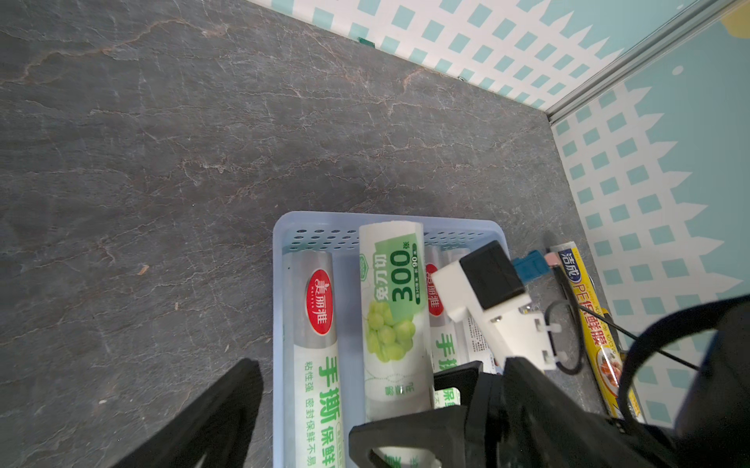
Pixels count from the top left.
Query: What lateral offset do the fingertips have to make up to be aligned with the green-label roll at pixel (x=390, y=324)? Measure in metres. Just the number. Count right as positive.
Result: +0.008
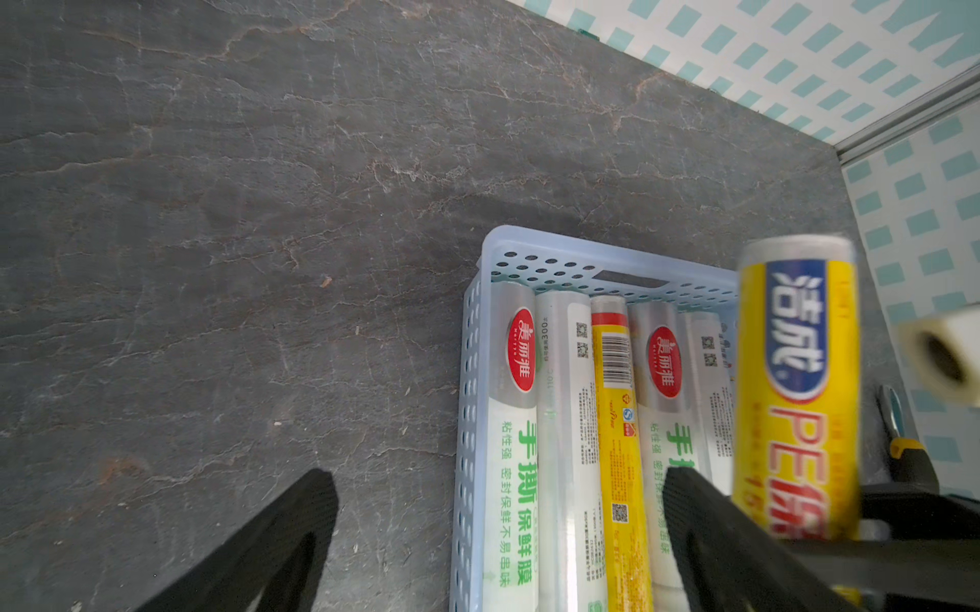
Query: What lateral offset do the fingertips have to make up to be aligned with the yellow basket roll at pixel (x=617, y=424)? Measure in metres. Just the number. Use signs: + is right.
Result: +0.090
